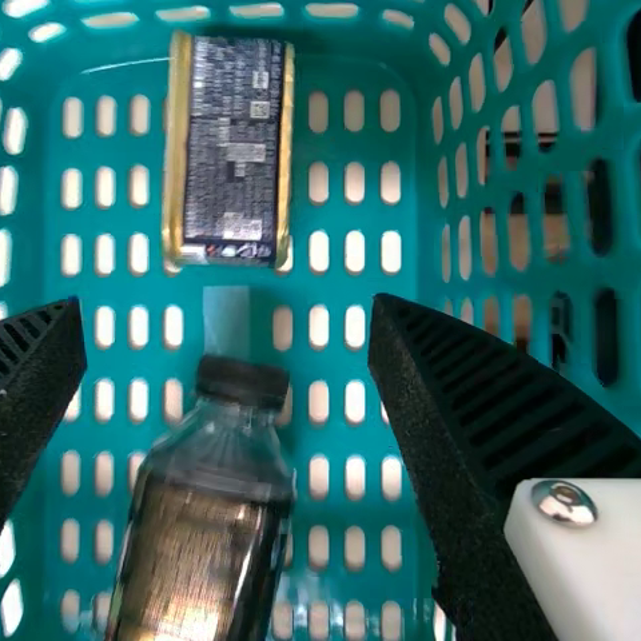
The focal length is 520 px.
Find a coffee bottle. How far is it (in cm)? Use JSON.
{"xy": [207, 520], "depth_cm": 19.4}
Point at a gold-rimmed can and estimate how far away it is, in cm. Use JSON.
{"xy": [231, 147], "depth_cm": 21.9}
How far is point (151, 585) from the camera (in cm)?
19.4
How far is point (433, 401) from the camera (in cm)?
9.3
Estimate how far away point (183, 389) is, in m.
0.263
